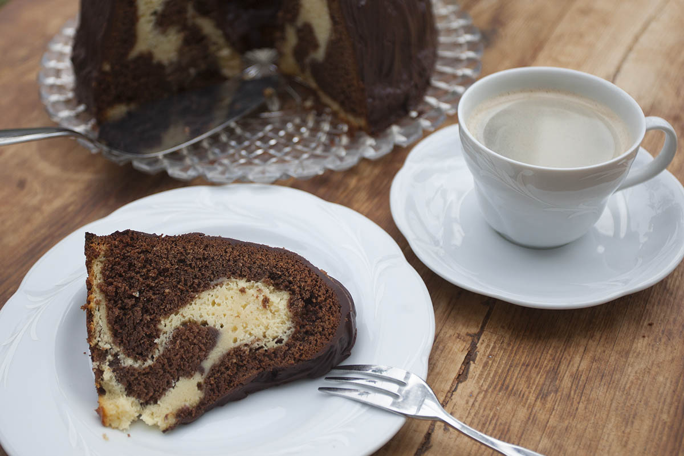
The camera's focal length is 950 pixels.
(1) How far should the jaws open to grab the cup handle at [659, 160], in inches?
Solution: 0.7 in.
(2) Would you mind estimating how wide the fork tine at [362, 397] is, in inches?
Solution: 0.2 in.
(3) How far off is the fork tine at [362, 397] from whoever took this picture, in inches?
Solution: 15.1 in.
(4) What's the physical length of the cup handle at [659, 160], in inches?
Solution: 1.5 in.
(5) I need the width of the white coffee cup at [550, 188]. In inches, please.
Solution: 3.2 in.
